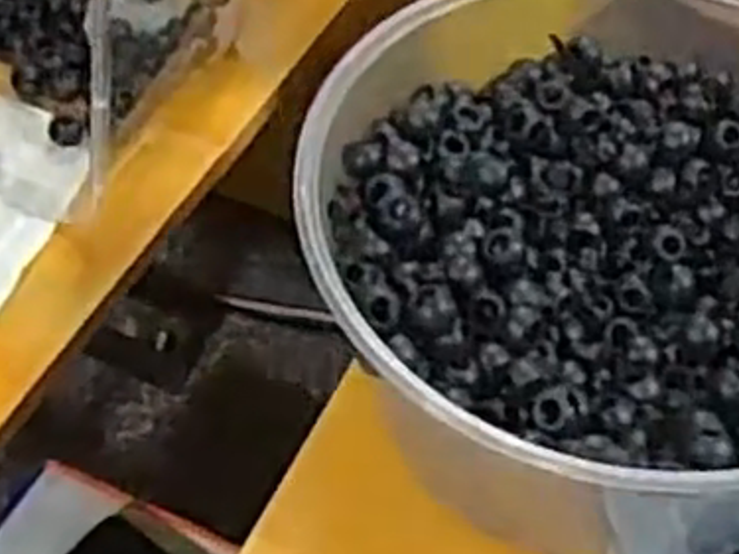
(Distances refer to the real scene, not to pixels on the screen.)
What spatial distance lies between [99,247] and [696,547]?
28.9 centimetres

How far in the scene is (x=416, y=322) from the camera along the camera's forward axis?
16.71 inches

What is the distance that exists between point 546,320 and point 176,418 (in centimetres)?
77.3

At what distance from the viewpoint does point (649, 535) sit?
0.456 m

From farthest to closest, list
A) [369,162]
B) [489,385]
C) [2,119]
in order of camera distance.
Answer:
[2,119], [369,162], [489,385]

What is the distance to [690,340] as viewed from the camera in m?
0.464

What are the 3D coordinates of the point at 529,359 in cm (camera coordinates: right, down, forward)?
(5.2, 2.7, 43.7)

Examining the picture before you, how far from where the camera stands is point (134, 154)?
63.8cm

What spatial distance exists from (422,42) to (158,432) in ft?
1.838

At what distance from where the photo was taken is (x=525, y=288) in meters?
0.453

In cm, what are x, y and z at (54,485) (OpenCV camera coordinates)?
(-20.1, 13.3, 87.6)

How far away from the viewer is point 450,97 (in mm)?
510

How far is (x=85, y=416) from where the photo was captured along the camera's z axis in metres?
1.132

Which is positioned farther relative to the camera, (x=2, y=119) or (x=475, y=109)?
(x=2, y=119)

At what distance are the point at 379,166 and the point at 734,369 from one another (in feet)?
0.458

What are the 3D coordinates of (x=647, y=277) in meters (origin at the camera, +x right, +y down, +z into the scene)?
(0.101, 0.000, 0.485)

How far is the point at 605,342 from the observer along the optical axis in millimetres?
463

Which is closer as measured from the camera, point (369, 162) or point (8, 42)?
point (369, 162)

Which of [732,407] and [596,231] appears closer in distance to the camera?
[732,407]

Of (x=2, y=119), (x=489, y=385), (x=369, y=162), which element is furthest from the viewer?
(x=2, y=119)

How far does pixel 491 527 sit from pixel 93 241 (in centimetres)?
23.1

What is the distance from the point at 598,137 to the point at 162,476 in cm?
75.5

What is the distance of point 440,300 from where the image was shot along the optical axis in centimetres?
42.8
